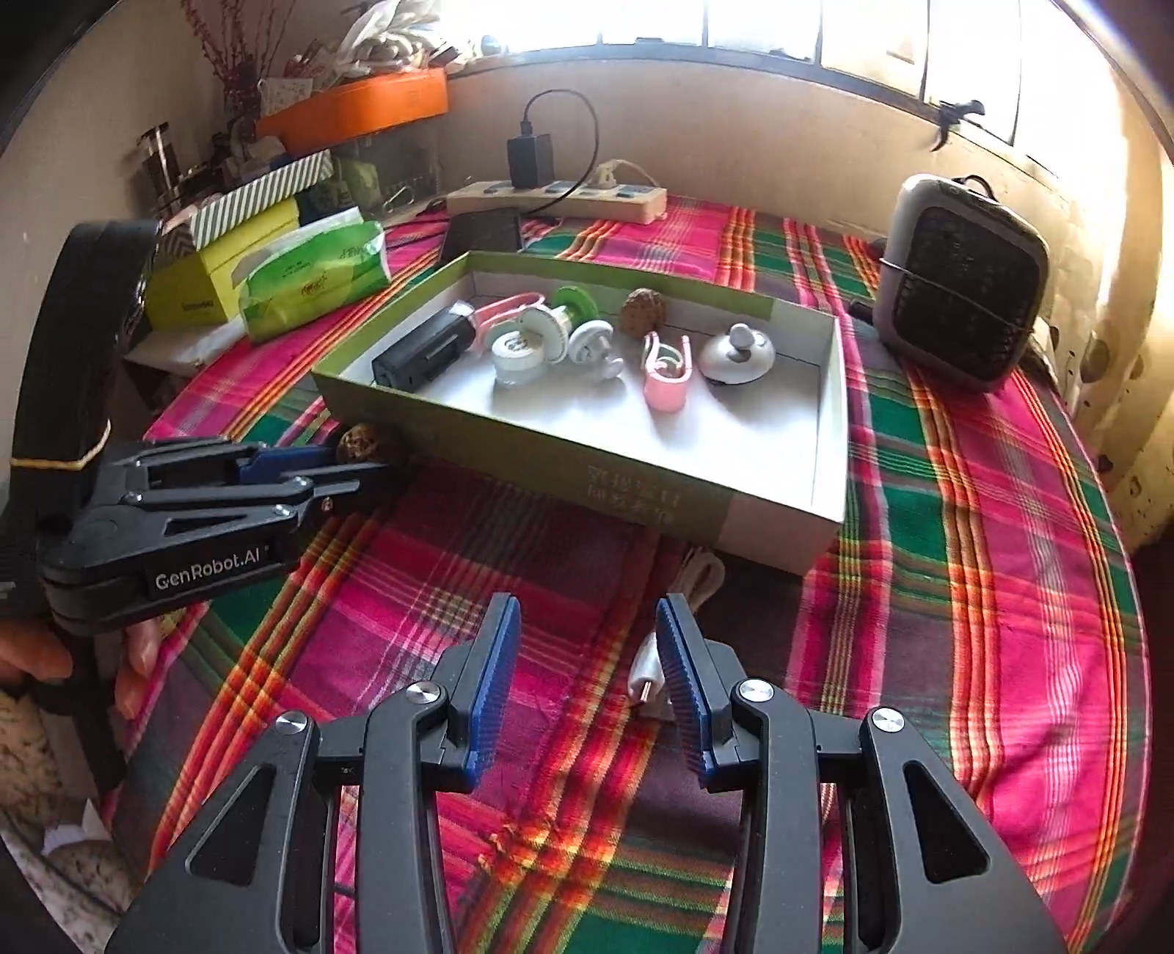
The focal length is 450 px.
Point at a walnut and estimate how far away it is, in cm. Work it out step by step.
Location: (646, 312)
Endpoints: (623, 304), (664, 323)
Size in pixels = √((664 − 623)² + (323 − 304)²) = 45 px
Real size ≈ 2.4 cm
Depth = focal length × real size / size in pixels = 450 × 2.4 / 45 = 24.0 cm
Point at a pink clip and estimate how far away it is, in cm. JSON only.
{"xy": [666, 365], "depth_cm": 20.7}
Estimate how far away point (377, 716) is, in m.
0.069
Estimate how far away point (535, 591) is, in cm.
15.7
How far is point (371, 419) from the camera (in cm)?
19.5
